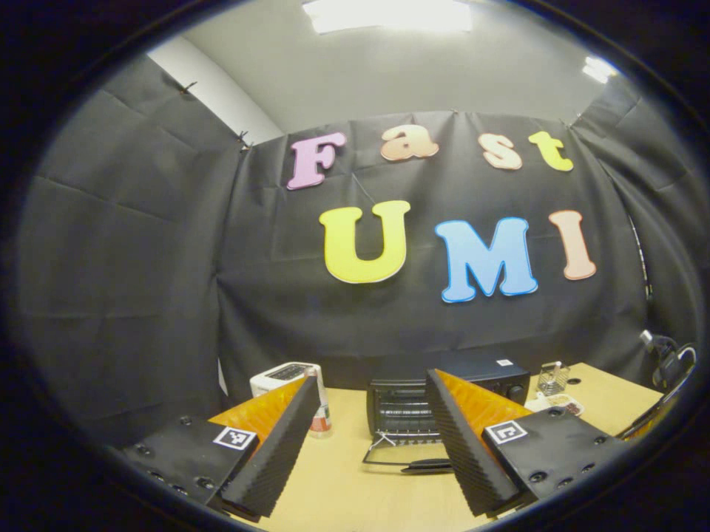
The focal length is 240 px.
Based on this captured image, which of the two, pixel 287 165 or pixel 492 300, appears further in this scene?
pixel 287 165

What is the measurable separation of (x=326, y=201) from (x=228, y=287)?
610mm

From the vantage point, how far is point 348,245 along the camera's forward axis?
2.916 ft

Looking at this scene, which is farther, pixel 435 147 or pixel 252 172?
pixel 252 172

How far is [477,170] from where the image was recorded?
33.25 inches

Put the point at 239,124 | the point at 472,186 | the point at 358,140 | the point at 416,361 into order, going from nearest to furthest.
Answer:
the point at 416,361 < the point at 472,186 < the point at 358,140 < the point at 239,124

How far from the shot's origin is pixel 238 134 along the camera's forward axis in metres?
1.24

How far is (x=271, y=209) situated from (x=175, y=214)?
1.509ft

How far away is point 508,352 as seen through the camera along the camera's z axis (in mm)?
655

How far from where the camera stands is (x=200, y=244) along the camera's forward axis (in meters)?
0.86

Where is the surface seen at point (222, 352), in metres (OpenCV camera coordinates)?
(-0.603, 0.437, 0.886)

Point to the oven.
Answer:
[405,406]

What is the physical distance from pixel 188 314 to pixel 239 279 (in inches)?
11.66

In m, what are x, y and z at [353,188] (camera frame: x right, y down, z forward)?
(-0.010, -0.380, 0.965)

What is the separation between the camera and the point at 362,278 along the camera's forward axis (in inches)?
33.18

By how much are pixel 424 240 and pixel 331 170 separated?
57.9 cm

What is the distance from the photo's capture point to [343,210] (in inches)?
36.88

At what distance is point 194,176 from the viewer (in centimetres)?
86.3
